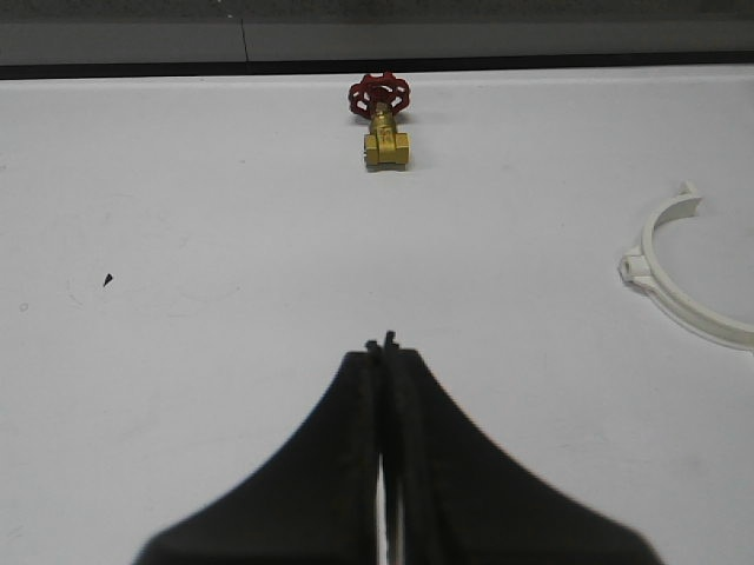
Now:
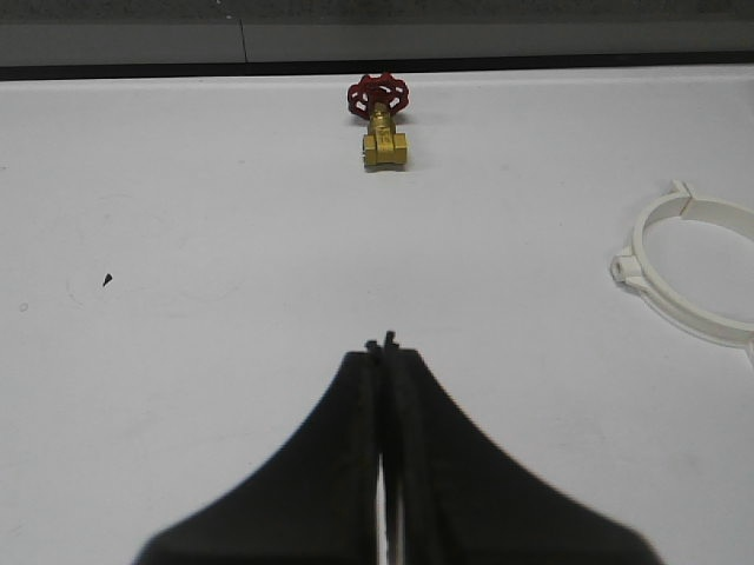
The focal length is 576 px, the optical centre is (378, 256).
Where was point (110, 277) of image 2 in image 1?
[110, 277]
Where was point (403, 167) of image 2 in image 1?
[404, 167]
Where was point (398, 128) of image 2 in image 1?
[400, 128]
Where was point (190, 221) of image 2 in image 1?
[190, 221]
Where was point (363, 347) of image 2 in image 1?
[363, 347]
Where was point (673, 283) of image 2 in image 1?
[678, 283]
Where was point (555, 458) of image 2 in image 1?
[560, 460]
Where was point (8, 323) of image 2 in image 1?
[7, 323]
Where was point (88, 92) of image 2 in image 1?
[88, 91]
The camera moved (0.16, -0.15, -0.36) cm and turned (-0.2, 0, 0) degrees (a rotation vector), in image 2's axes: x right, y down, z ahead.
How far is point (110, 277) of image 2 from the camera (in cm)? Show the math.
Match in image 1: (110, 277)
Lens distortion: small
With the camera's turn undone = (110, 277) rotated by (0.2, 0, 0) degrees = (110, 275)
Shift in y = 275 - 277 = -2 px, too small to triangulate
Depth ~ 39.3 cm
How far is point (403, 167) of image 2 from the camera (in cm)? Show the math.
Match in image 1: (404, 167)
Lens distortion: small
With the camera's turn undone = (404, 167) rotated by (0.2, 0, 0) degrees = (404, 165)
Shift in y = 165 - 167 = -2 px, too small to triangulate
Depth ~ 47.2 cm
